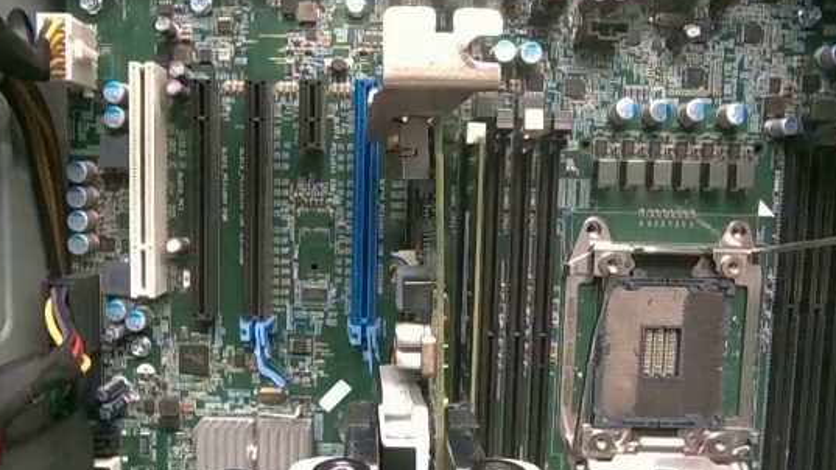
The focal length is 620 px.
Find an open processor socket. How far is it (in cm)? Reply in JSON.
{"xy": [662, 344], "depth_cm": 23.7}
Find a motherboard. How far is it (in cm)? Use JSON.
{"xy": [298, 262], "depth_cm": 23.7}
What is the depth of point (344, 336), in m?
0.239
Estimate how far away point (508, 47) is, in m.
0.224
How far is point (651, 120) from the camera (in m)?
0.227
